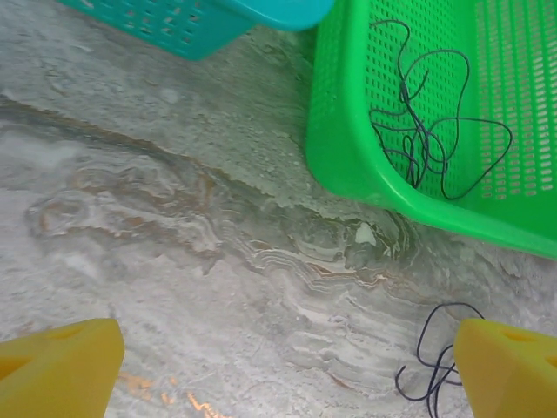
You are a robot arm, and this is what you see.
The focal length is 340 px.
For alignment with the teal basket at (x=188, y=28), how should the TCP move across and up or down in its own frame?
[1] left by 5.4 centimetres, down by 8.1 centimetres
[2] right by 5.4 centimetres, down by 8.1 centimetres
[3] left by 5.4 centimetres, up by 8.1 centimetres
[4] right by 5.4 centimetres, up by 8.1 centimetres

[3] left by 5.4 centimetres, up by 8.1 centimetres

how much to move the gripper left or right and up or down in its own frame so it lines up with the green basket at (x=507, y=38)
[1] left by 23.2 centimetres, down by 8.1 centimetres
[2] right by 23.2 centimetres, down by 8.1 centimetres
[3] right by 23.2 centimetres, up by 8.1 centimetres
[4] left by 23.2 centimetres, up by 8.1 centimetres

[3] right by 23.2 centimetres, up by 8.1 centimetres

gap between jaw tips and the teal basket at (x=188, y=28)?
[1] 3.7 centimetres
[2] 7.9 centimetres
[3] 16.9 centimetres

[3] 16.9 centimetres

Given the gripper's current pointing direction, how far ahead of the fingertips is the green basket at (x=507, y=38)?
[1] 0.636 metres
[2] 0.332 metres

[2] 0.332 metres

